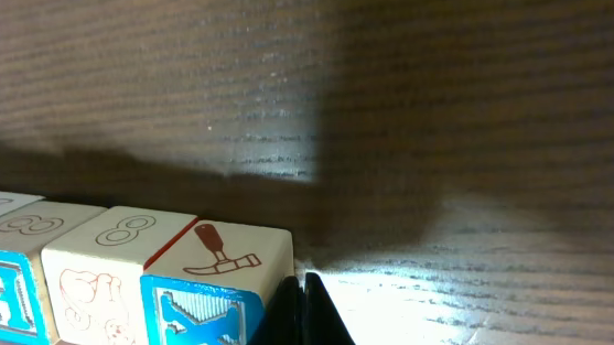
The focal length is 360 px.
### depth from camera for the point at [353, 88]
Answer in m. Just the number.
0.088

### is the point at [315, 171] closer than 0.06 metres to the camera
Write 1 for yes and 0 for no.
0

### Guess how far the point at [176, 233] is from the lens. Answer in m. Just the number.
0.102

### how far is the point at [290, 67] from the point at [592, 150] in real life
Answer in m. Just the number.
0.070

